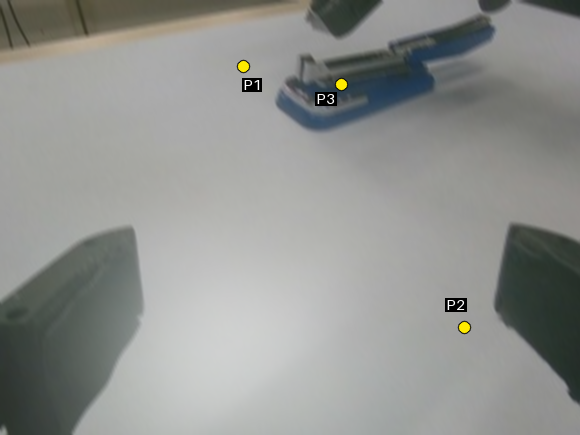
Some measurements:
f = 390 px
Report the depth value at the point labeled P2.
Approx. 17.2 cm.

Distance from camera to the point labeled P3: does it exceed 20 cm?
Yes.

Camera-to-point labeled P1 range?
Approx. 35.3 cm.

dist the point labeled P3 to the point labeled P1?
Approx. 11.0 cm.

